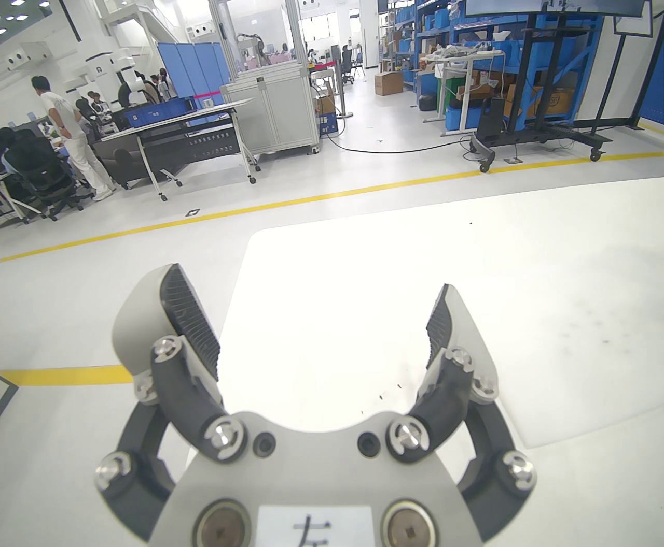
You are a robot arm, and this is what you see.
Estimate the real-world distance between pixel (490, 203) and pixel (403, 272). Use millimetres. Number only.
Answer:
253
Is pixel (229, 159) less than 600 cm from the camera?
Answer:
yes
